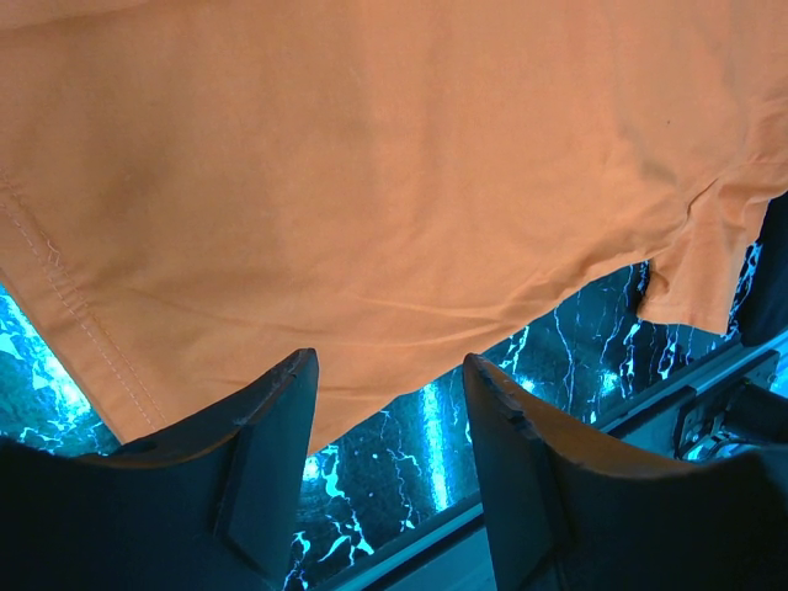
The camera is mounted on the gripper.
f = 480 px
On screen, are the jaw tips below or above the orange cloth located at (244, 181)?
Below
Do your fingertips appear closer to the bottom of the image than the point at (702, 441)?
No
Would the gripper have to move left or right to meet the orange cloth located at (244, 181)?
Left
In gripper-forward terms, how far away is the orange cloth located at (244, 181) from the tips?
8.9 cm
